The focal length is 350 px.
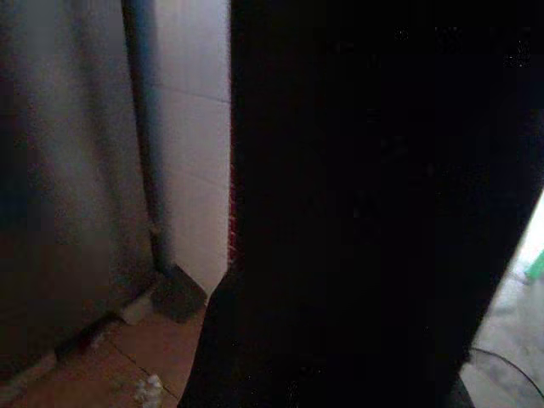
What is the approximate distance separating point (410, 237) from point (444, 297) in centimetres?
1.3

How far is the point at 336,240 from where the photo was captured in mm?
58

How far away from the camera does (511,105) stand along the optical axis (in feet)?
0.156

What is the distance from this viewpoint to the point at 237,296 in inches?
2.45

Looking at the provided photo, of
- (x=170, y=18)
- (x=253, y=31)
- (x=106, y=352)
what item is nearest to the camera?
(x=253, y=31)

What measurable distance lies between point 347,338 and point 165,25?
0.972m

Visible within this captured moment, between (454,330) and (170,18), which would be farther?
(170,18)

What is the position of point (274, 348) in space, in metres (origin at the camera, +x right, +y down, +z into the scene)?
(0.001, 0.027, 0.064)

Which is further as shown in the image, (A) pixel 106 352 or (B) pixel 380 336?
(A) pixel 106 352

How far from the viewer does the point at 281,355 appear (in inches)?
2.54

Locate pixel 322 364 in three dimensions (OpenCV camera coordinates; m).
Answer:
(0.010, 0.030, 0.065)

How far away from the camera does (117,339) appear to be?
1055 mm

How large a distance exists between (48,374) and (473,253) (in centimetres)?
118.8

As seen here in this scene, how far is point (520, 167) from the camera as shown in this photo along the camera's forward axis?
50 mm

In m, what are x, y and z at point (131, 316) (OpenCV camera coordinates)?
(-0.444, 0.363, 1.107)

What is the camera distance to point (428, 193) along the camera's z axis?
0.053 m

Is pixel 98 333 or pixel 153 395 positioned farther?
pixel 98 333

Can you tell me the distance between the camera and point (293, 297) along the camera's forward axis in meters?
0.063

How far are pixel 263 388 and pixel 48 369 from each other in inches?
44.78

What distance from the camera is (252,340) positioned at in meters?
0.065

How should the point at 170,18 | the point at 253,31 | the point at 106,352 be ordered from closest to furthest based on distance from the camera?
the point at 253,31 → the point at 170,18 → the point at 106,352
